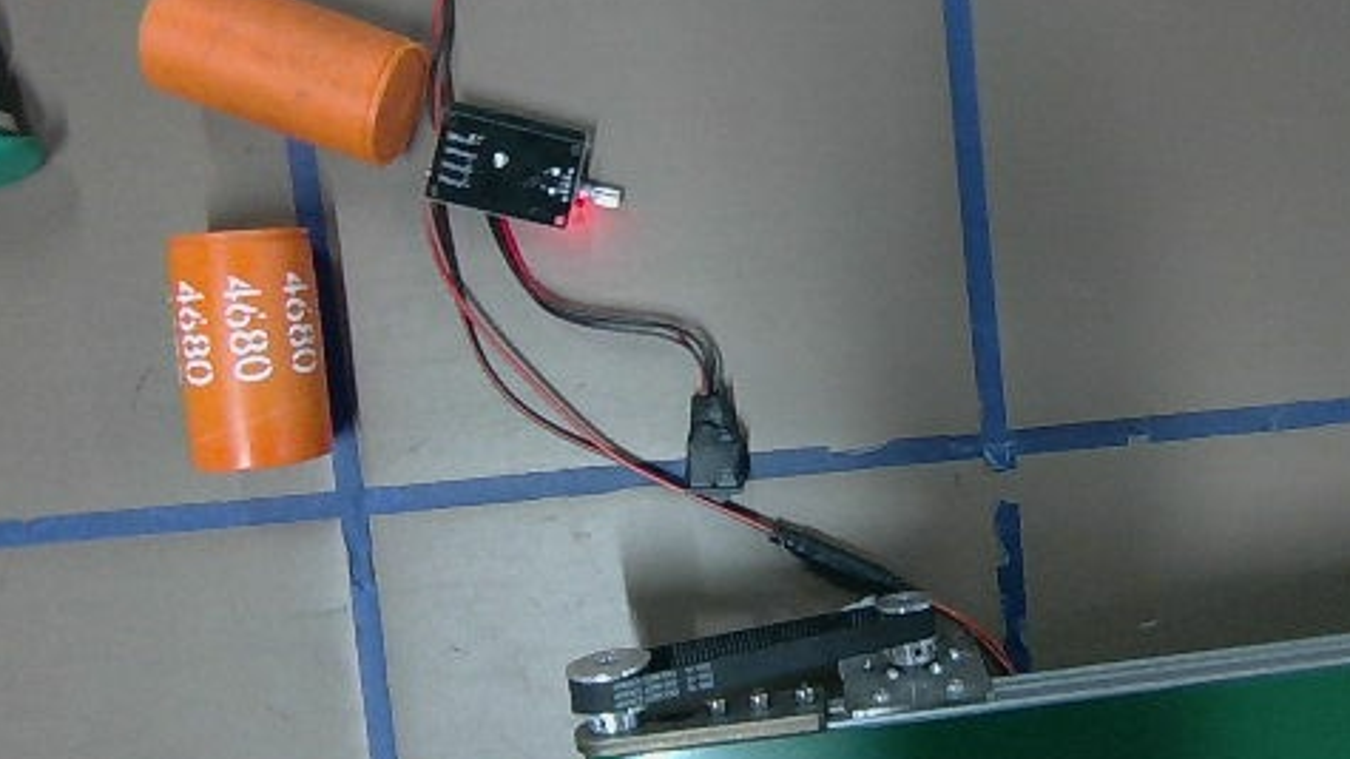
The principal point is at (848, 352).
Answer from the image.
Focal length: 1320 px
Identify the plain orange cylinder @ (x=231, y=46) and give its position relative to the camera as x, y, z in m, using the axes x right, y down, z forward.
(-0.199, -0.098, 0.425)
